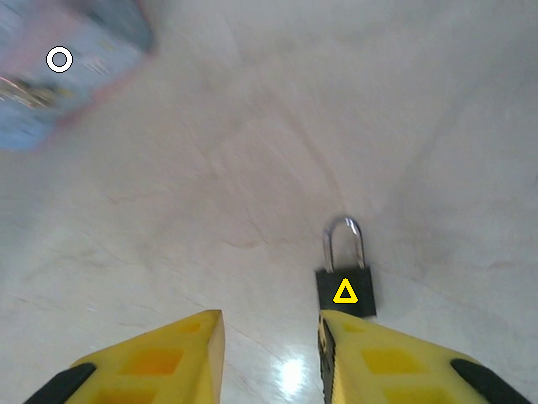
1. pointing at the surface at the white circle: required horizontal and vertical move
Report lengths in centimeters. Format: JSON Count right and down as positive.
{"right_cm": -14.1, "down_cm": -6.2}
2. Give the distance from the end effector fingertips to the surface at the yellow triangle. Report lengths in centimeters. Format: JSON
{"value_cm": 10.5}
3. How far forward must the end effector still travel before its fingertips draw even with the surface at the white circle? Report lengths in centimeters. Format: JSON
{"value_cm": 17.2}
